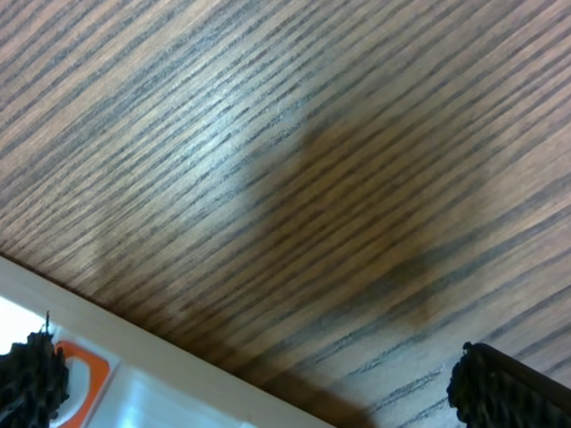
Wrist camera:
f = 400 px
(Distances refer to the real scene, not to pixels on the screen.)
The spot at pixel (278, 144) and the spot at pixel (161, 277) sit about 5 centimeters from each other.
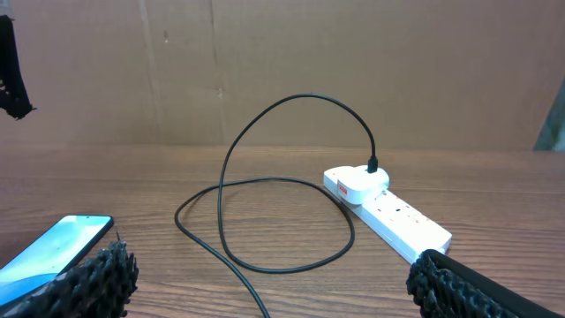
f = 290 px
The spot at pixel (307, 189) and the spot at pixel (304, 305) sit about 21 centimeters from each other.
